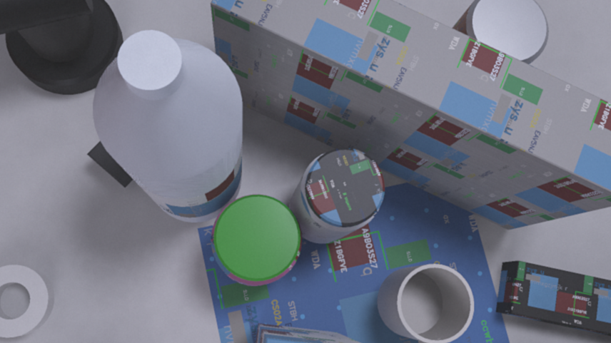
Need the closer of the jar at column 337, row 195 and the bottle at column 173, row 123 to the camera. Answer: bottle
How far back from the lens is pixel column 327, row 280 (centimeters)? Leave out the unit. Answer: 59.5
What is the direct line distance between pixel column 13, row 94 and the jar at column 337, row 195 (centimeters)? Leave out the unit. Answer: 34.4
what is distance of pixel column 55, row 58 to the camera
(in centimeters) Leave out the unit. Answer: 56.5
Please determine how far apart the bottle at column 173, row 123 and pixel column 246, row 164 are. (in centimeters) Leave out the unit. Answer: 27.8
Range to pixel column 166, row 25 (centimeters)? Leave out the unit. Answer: 62.6
